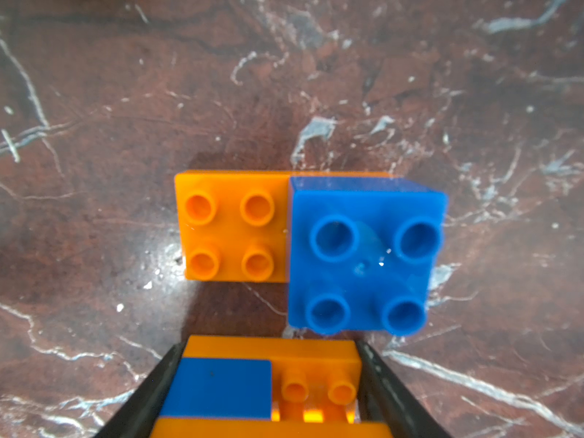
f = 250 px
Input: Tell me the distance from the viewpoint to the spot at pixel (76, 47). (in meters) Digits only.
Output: 0.063
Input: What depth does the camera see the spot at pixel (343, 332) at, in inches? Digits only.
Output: 3.8
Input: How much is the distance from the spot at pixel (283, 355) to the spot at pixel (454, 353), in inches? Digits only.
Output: 2.7
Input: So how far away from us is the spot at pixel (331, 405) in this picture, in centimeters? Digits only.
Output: 8.9
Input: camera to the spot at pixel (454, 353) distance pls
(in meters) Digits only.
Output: 0.103
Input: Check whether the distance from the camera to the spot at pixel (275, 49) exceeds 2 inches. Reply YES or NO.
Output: YES.
